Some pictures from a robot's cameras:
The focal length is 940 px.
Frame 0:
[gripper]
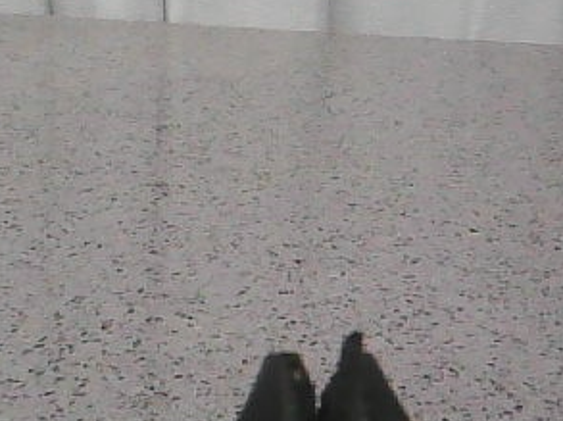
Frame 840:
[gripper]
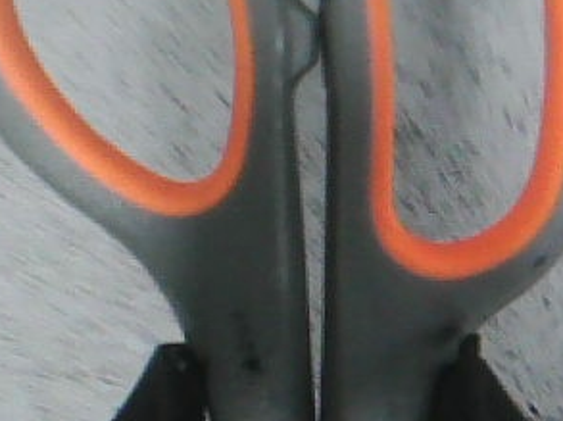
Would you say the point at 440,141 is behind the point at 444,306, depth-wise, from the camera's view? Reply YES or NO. YES
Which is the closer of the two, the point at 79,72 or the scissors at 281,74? The scissors at 281,74
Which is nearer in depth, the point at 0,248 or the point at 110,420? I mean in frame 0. The point at 110,420
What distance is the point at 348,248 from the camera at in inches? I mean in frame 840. 4.2 in
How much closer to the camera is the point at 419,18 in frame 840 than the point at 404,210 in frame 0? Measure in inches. 5.4 in
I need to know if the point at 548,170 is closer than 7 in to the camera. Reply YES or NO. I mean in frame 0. NO
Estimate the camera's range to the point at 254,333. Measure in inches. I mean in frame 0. 11.5 in
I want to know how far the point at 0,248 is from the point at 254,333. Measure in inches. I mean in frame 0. 4.0 in
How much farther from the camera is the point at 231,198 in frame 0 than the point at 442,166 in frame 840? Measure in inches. 5.4 in
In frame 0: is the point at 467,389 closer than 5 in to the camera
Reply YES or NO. NO
